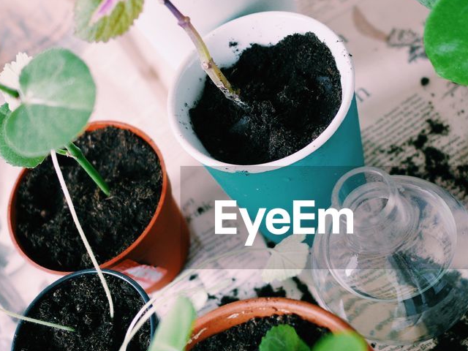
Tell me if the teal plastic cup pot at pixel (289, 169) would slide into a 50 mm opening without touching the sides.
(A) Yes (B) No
(B)

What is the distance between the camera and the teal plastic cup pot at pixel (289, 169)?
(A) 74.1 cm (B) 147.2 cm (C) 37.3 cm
(C)

